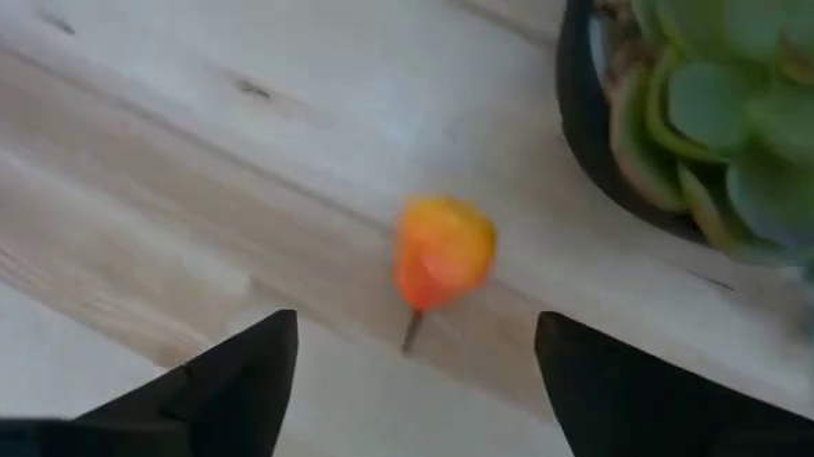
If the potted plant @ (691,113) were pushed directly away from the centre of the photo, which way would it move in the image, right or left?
right
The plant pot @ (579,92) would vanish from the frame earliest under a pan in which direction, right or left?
left
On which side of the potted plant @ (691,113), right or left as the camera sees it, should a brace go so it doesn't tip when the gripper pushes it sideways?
right
